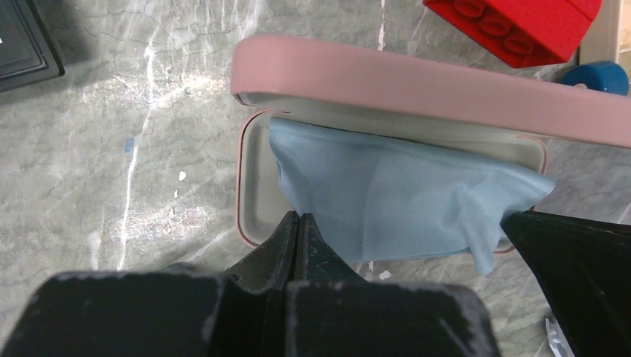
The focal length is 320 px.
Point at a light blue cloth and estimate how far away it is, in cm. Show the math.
Position in the image: (404, 198)
Endpoints: (394, 258), (414, 143)
Apparent size = √((414 - 394)² + (258 - 143)²) = 117 px
Actual size ≈ 6.2 cm
Depth = focal length · actual size / apparent size = 320 · 6.2 / 117 = 17.0 cm
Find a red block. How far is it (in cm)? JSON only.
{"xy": [531, 31], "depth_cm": 13.5}
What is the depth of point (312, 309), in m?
0.032
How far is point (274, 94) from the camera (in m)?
0.076
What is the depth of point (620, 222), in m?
0.211
